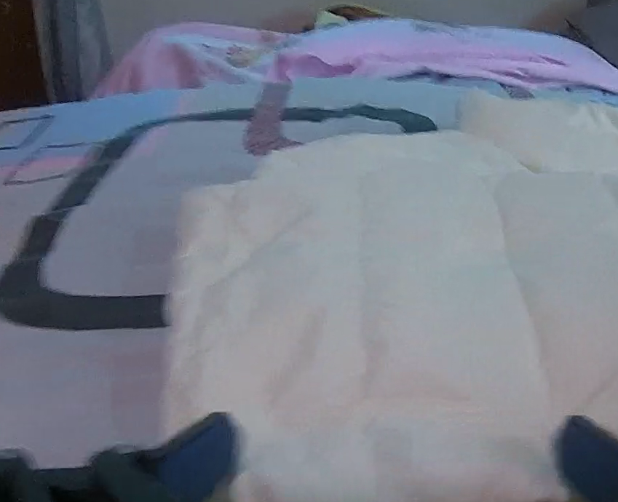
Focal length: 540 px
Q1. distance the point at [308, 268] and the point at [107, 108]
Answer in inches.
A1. 14.1 inches.

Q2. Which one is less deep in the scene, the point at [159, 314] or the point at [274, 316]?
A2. The point at [274, 316].

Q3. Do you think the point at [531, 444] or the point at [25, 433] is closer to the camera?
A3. The point at [531, 444].

